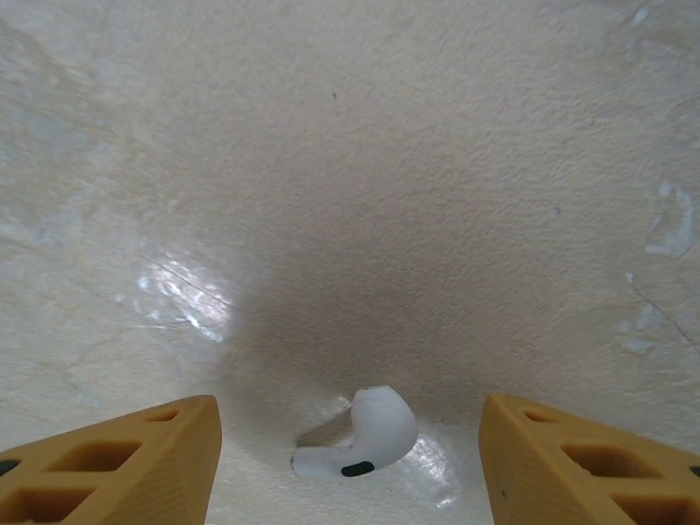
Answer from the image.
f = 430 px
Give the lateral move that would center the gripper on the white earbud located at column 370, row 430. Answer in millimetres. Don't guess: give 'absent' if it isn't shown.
right by 4 millimetres
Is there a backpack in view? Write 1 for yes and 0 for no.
0
